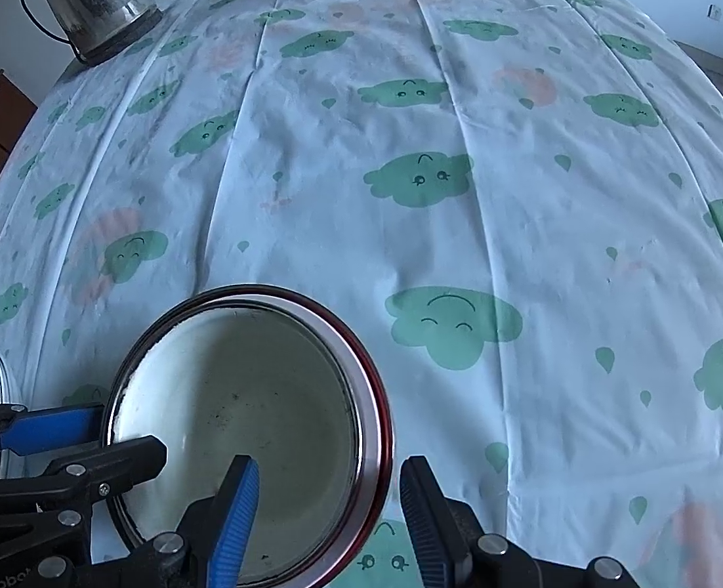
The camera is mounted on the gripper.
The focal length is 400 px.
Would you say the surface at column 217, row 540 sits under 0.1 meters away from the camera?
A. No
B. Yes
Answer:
B
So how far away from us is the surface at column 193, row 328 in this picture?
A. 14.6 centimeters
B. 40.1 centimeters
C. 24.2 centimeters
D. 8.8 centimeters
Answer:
A
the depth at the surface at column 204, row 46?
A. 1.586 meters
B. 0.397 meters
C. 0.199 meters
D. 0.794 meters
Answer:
B
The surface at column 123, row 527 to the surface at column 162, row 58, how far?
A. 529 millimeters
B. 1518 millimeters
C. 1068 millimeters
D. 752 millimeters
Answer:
A
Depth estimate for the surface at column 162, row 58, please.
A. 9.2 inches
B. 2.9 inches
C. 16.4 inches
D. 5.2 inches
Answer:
C
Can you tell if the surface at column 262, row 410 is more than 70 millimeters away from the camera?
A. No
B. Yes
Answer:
B
